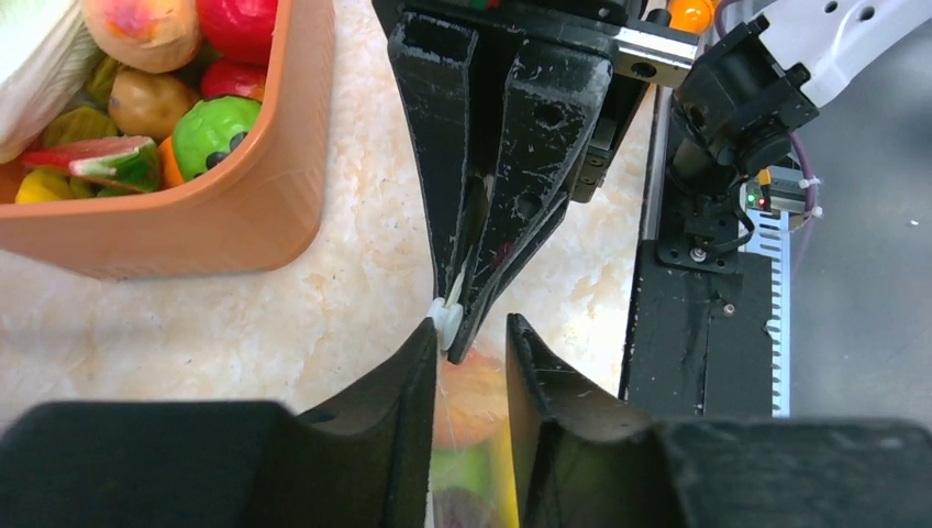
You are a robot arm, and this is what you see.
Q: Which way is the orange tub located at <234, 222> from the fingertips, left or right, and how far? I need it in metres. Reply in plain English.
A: Roughly 0.166 m to the left for the orange tub.
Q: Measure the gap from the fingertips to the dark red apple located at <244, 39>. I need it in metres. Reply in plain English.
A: My estimate: 0.341 m.
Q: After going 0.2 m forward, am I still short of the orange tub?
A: No
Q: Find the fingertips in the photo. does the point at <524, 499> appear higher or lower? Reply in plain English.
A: The point at <524, 499> is lower in the photo.
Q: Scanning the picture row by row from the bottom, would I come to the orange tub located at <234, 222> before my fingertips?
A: No.
